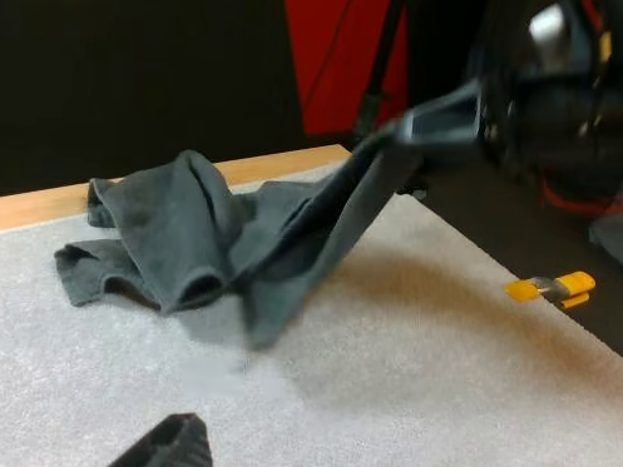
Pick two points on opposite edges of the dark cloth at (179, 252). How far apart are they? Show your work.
True size ≈ 25.5 cm
Edge pixels: (57, 264), (359, 236)
Apparent size = √((359 − 57)² + (264 − 236)²) = 303 px
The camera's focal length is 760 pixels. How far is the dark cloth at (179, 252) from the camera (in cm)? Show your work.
Distance = focal length × true size / apparent size = 760 × 25.5 / 303 = 64.0 cm
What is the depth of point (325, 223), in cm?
66.1
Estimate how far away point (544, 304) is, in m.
0.81
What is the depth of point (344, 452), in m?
0.57
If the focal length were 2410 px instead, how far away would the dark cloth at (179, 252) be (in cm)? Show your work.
Distance = focal length × true size / apparent size = 2410 × 25.5 / 303 = 202.8 cm
